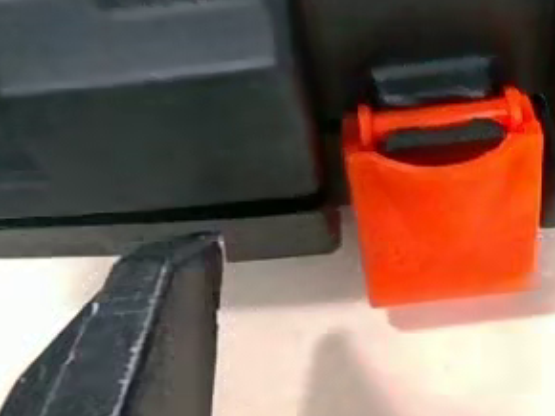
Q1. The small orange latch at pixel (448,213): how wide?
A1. approx. 2.5 centimetres

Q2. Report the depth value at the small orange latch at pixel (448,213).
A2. approx. 10.4 centimetres

